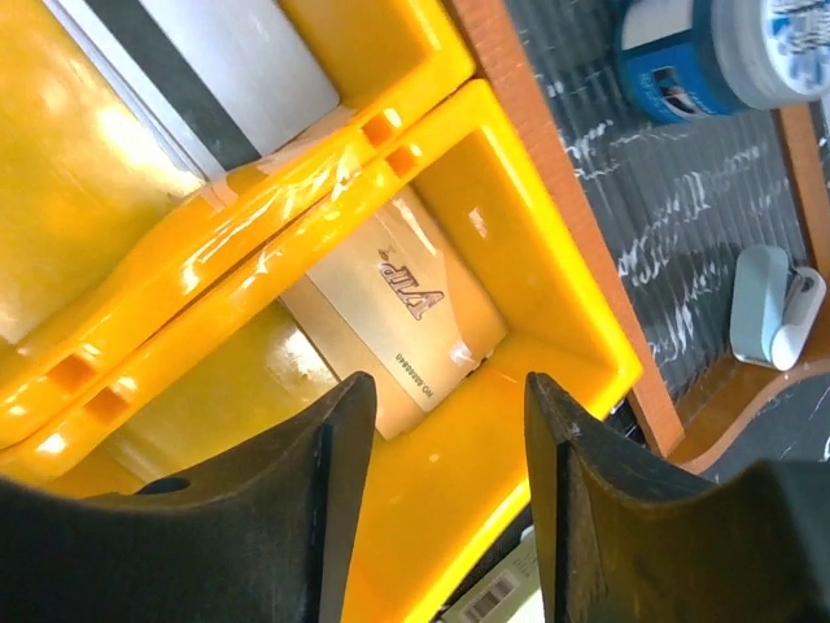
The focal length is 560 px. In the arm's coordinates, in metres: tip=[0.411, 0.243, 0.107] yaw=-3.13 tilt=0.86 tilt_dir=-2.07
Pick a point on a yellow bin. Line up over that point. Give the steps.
Yellow bin: at (52, 178)
Spot straight below the gripper: (353, 337)
Offset right in the image ~ -0.090 m
Offset up in the image ~ 0.056 m
Image right, in the arm's axes = (cos(yaw), sin(yaw)) = (cos(-3.13), sin(-3.13)) = (-1.000, -0.012)
Image up, in the arm's axes = (-sin(yaw), cos(yaw)) = (0.012, -1.000)
Move = offset right * image right + offset up * image up = -0.090 * (-1.000, -0.012) + 0.056 * (0.012, -1.000) = (0.091, -0.055) m
Goal = tip + move = (0.411, 0.243) + (0.091, -0.055) = (0.502, 0.188) m
Length of the move = sqrt(0.091**2 + (-0.055)**2) = 0.106 m
Lined up already (within 0.02 m)? 0.106 >= 0.02, so no
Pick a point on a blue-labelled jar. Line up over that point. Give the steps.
Blue-labelled jar: at (720, 57)
Spot straight below the gripper: (353, 337)
Offset right in the image ~ 0.126 m
Offset up in the image ~ 0.105 m
Image right, in the arm's axes = (cos(yaw), sin(yaw)) = (cos(-3.13), sin(-3.13)) = (-1.000, -0.012)
Image up, in the arm's axes = (-sin(yaw), cos(yaw)) = (0.012, -1.000)
Move = offset right * image right + offset up * image up = 0.126 * (-1.000, -0.012) + 0.105 * (0.012, -1.000) = (-0.125, -0.107) m
Goal = tip + move = (0.411, 0.243) + (-0.125, -0.107) = (0.286, 0.136) m
Length of the move = sqrt((-0.125)**2 + (-0.107)**2) = 0.165 m
Lined up already (within 0.02 m)? 0.165 >= 0.02, so no
